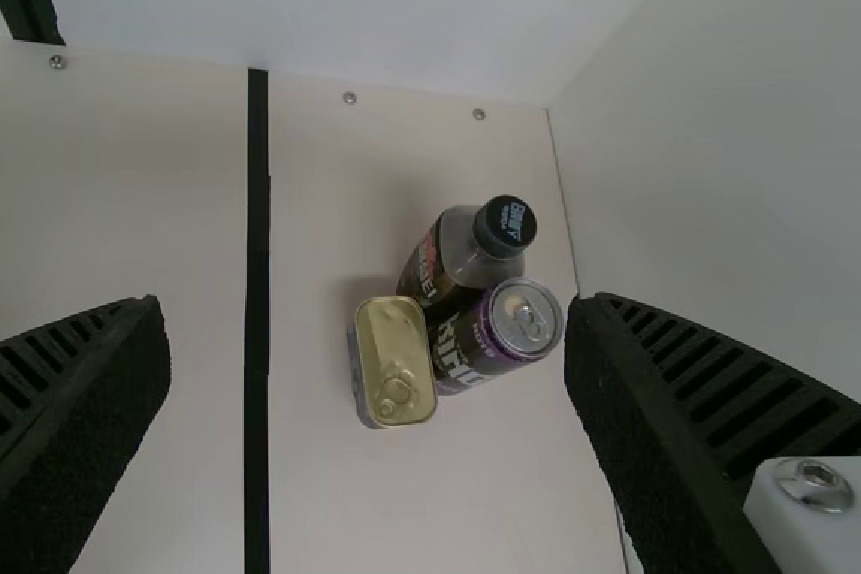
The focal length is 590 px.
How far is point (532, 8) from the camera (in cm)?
51.5
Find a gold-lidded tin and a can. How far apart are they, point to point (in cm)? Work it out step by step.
Gold-lidded tin: pixel (393, 375), depth: about 44.8 cm
Can: pixel (513, 328), depth: about 37.8 cm
Offset across the image: about 8.9 cm
Depth offset = 44.8 - 37.8 = 7.0 cm
Total distance = sqrt(offset across the image^2 + depth offset^2) = sqrt(8.9^2 + 7.0^2) = 11.3 cm
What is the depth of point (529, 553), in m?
0.481
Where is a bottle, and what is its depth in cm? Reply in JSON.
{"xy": [473, 248], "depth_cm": 40.4}
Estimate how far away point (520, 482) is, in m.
0.500
